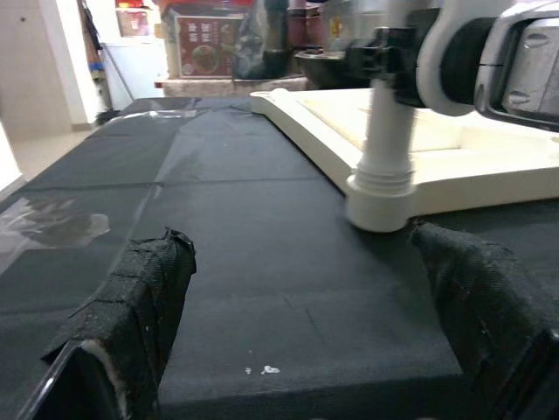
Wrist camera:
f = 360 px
Is point <453, 108> located more distant from the camera compared to point <467, 199>? Answer: Nope.
distance from camera to point <84, 171> in millimetres? Answer: Around 423 mm.
Point <267, 324> vs point <390, 406>: is the first one nearer the camera? Answer: Nope.
depth from camera for point <271, 197>
In millimetres, please. Answer: Around 359 mm.
Determine whether point <222, 105> is positioned at a distance of less than 400 mm from the camera. Answer: Nope.
Please give distance of point <84, 171> from point <271, 197>. In millimetres, please. Answer: Around 238 mm.
Distance from point <222, 105> to point <453, 108> in millimetres? Answer: Around 639 mm.
